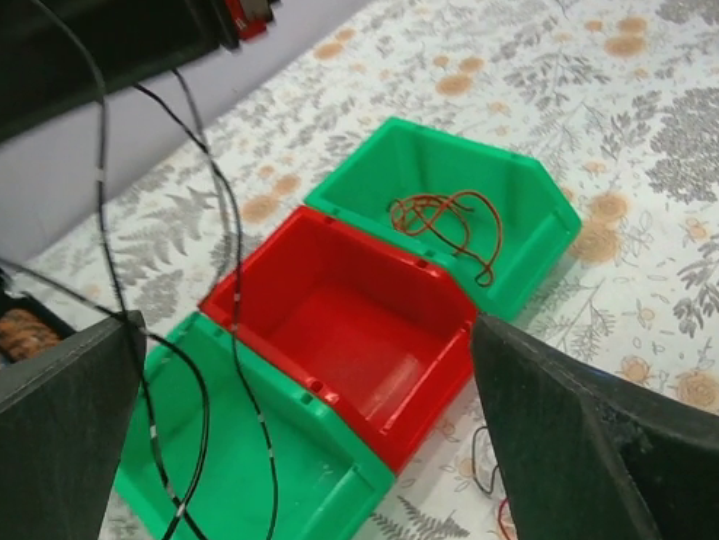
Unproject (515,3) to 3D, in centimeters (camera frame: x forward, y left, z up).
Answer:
(72.8, -19.7, 33.7)

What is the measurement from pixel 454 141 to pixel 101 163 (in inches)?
16.13

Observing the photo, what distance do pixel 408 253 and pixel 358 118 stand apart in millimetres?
296

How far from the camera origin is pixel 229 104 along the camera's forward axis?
0.727 metres

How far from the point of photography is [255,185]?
61.6 cm

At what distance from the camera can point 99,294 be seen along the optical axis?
1.841ft

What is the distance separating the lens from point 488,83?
0.637 meters

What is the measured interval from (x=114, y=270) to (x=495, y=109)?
43.2cm

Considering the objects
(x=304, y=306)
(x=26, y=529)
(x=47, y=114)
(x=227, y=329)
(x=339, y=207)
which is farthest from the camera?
(x=304, y=306)

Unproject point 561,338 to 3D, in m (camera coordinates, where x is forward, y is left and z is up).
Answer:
(0.430, -0.147, -0.050)

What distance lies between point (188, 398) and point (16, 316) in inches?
8.06

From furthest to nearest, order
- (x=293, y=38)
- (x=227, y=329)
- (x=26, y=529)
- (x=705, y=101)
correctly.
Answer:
(x=293, y=38)
(x=705, y=101)
(x=227, y=329)
(x=26, y=529)

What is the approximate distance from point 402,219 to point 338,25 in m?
0.422

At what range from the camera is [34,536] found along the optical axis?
0.290 feet

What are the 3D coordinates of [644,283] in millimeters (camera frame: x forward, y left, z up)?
(445, -213, -10)

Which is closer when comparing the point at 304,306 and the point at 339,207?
the point at 339,207

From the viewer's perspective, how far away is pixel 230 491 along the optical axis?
0.405 metres

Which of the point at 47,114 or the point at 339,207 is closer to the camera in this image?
the point at 47,114

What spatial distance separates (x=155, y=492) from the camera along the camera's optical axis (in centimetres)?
36.9

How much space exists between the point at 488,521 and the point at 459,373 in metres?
0.093

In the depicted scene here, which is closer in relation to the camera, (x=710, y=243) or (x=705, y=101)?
(x=710, y=243)

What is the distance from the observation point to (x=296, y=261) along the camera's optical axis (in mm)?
471

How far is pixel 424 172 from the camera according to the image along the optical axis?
1.711 ft
